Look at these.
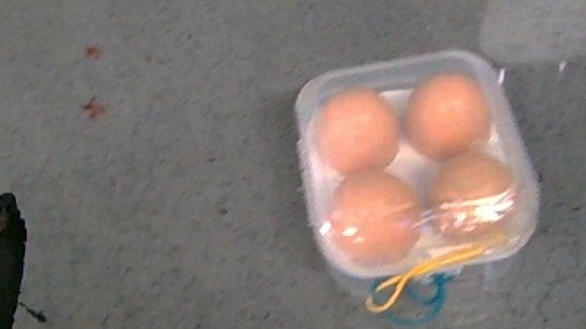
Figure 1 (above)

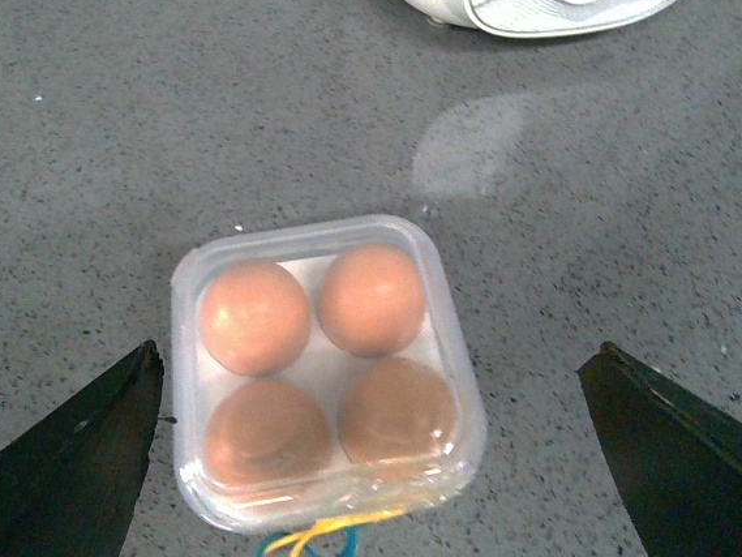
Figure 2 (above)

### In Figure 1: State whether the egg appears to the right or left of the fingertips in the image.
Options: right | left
right

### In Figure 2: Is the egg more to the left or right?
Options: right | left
left

